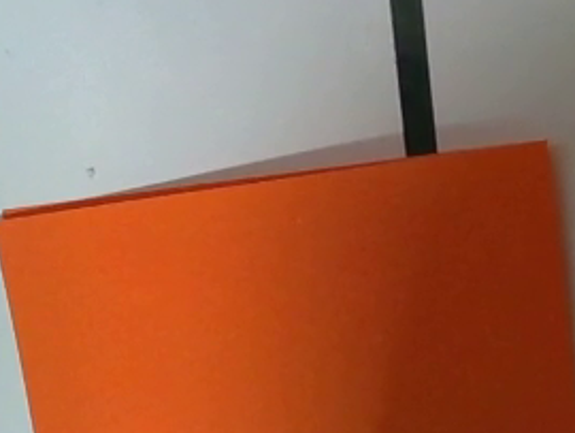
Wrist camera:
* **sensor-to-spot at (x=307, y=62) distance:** 9.7 cm
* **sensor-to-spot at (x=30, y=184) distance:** 13.4 cm
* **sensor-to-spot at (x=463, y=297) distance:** 8.7 cm
